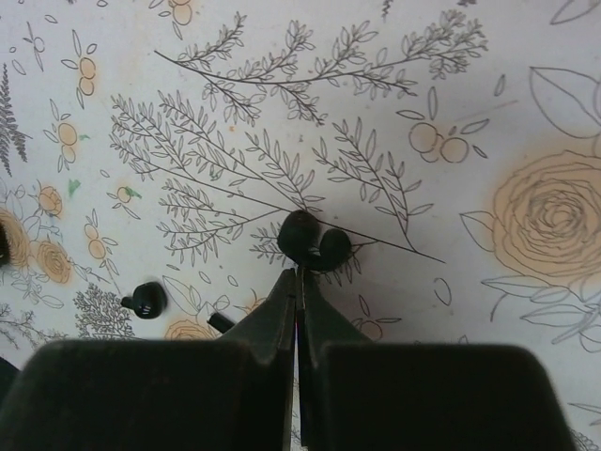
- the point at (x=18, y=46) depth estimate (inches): 7.0
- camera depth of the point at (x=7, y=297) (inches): 9.9
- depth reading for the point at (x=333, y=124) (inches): 5.1
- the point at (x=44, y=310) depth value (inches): 9.4
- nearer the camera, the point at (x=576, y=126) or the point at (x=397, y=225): point at (x=576, y=126)
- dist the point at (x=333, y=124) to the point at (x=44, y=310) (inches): 9.0
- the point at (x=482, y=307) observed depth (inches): 5.0
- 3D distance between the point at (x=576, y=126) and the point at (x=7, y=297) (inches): 12.8
